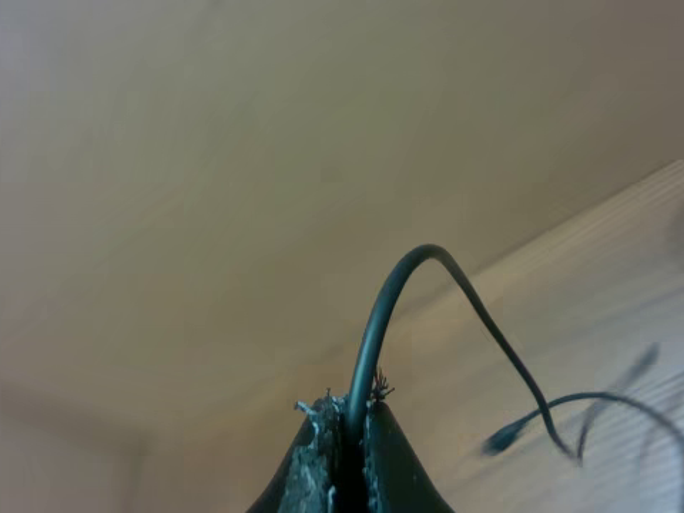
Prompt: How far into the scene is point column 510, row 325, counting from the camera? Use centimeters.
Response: Around 63.7 centimeters.

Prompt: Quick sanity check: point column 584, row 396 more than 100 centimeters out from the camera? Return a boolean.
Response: False

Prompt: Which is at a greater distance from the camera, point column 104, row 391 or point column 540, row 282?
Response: I'd go with point column 104, row 391.

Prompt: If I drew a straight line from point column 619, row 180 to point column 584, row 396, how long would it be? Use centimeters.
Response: Somewhere around 30.1 centimeters.

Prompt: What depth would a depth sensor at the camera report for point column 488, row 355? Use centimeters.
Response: Around 63.8 centimeters.

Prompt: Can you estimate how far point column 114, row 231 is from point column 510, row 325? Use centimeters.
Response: That's roughly 56.5 centimeters.

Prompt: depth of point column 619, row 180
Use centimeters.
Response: The camera is 61.7 centimeters from point column 619, row 180.

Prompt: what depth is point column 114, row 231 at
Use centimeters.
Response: 65.0 centimeters or so.

